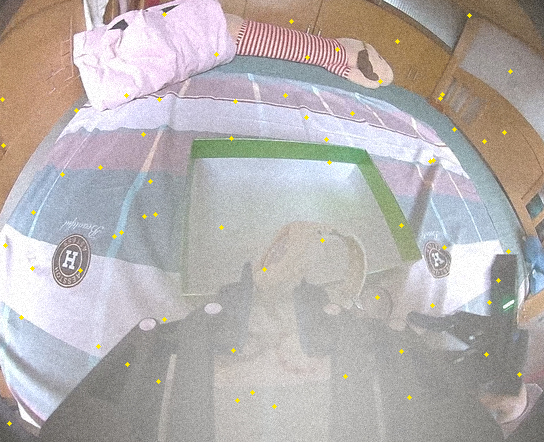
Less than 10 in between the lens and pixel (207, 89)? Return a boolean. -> False
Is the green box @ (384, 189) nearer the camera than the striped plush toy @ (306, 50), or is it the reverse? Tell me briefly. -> Closer: the green box
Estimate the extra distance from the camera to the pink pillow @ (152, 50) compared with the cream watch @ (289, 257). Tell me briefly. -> Approximately 10.6 in.
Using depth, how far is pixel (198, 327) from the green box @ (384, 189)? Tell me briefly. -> Around 12.2 in.
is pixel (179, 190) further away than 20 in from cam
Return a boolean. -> False
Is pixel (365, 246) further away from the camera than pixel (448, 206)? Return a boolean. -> False
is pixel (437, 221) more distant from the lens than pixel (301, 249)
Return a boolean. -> True
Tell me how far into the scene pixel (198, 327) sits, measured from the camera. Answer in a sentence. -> That's 2.6 in.
